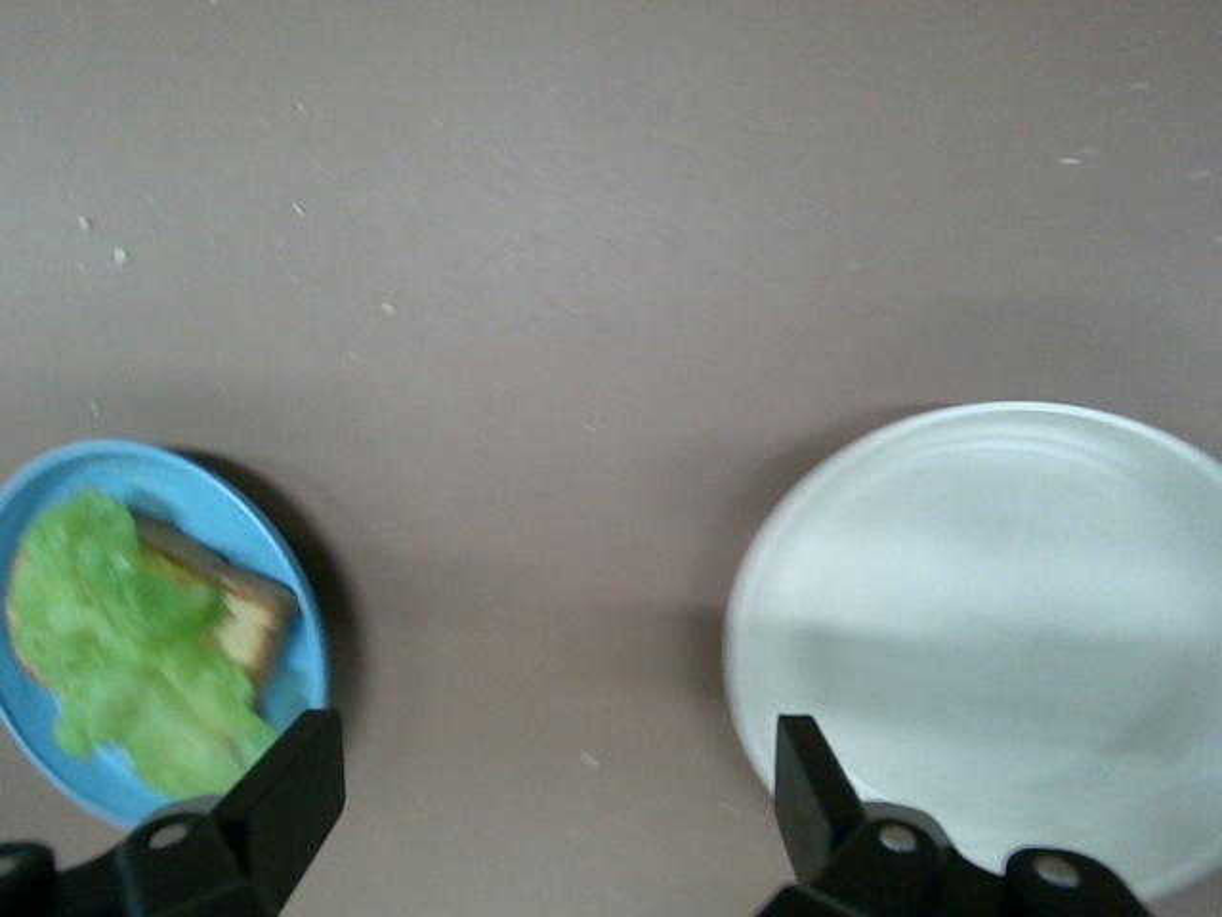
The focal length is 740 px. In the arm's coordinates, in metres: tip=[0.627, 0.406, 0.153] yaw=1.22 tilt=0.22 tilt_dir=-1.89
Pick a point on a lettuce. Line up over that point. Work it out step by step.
Lettuce: pixel (111, 625)
Going straight down, the gripper lands at: (668, 557)
Offset right in the image ≈ -0.252 m
Offset up in the image ≈ -0.035 m
Image right, in the arm's axes = (cos(yaw), sin(yaw)) = (cos(1.22), sin(1.22)) = (0.344, 0.939)
Image up, in the arm's axes = (-sin(yaw), cos(yaw)) = (-0.939, 0.344)
Move = offset right · image right + offset up · image up = -0.252 · (0.344, 0.939) + (-0.035) · (-0.939, 0.344) = (-0.054, -0.249) m
Target = tip + move = (0.627, 0.406) + (-0.054, -0.249) = (0.573, 0.157) m
Length of the move = √((-0.054)² + (-0.249)²) = 0.255 m
Already lined up (within 0.02 m)? 0.255 ≥ 0.02, so no
